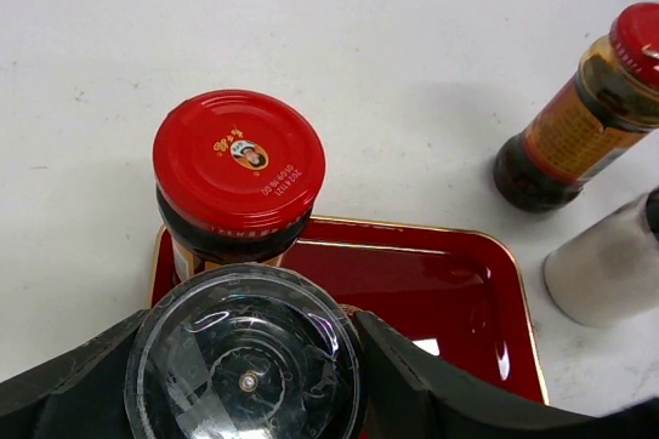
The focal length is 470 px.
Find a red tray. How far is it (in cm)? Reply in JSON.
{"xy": [446, 286], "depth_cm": 32.3}
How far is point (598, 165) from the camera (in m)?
0.307
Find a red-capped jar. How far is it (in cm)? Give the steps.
Pixel: (238, 159)
Opposite edges: (157, 192), (324, 164)
Apparent size = sqrt((324 - 157)**2 + (192 - 164)**2) = 169 px
Actual size ~ 6.5 cm
Depth = focal length * actual size / apparent size = 470 * 6.5 / 169 = 18.1 cm
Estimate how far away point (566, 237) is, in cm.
35.9
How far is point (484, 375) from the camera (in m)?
0.300
